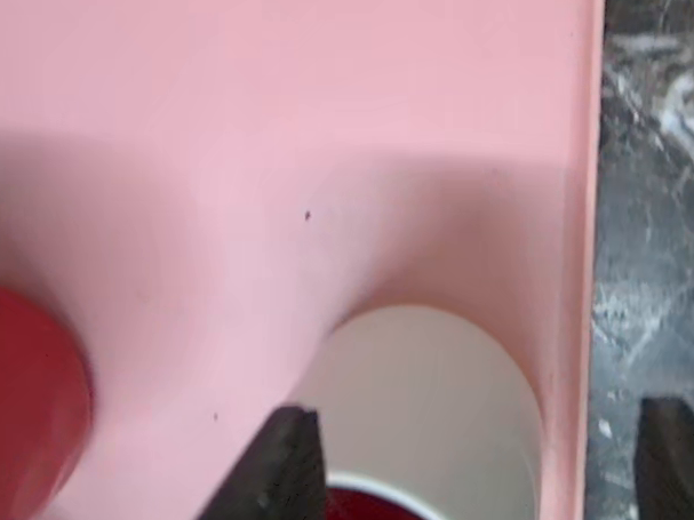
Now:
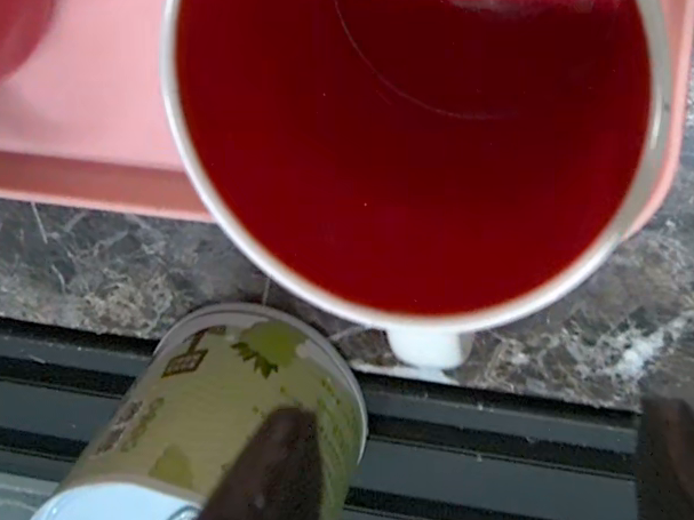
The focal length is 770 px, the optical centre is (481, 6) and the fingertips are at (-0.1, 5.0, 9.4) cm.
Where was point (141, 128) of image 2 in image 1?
out of view
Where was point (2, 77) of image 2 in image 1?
[50, 499]
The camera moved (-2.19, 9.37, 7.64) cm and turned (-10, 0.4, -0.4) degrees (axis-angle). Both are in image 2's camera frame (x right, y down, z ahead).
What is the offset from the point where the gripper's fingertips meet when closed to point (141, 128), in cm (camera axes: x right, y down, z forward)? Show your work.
Match in image 1: out of view, so can't triangulate
Depth ≈ 22.8 cm
Right of the camera ≈ -10.1 cm
Down from the camera ≈ 3.4 cm
From the fingertips = (right, down, depth) − fingertips = (-10.1, 3.4, 22.8) − (-0.1, 5.0, 9.4) = (-10.0, -1.6, 13.4) cm
Between the fingers? no
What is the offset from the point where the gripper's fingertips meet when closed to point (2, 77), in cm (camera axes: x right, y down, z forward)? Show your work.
Match in image 1: (50, 499)
Lens distortion: small, but non-square pixels can throw off triangulation
Depth ≈ 21.3 cm
Right of the camera ≈ -13.3 cm
Down from the camera ≈ 1.8 cm
From the fingertips = (right, down, depth) − fingertips = (-13.3, 1.8, 21.3) − (-0.1, 5.0, 9.4) = (-13.2, -3.2, 11.9) cm
Between the fingers? no
